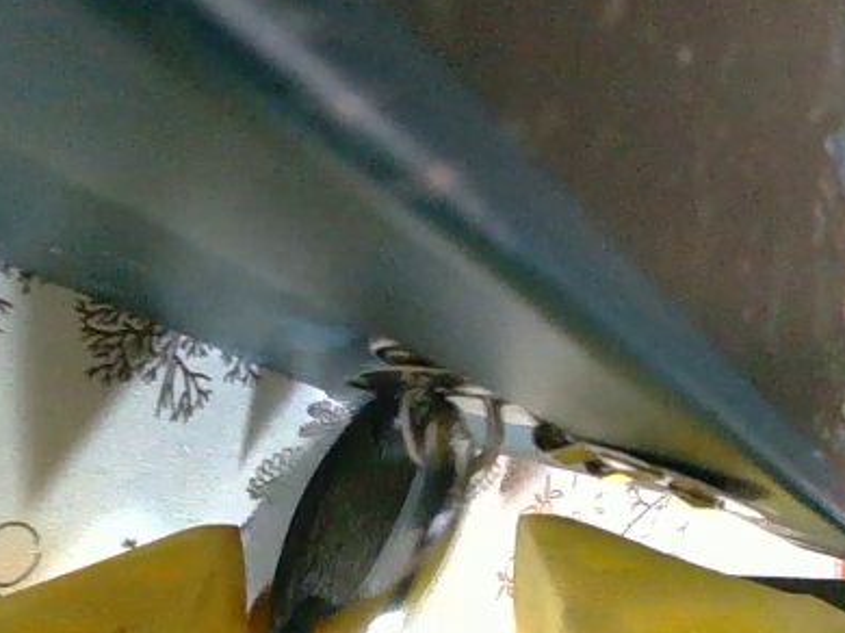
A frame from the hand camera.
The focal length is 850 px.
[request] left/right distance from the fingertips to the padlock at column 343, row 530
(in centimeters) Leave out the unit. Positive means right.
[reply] -0.4
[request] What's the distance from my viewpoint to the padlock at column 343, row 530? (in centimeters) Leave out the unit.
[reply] 9.1
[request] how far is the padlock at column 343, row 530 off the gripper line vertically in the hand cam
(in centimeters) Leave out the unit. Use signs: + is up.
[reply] 0.5
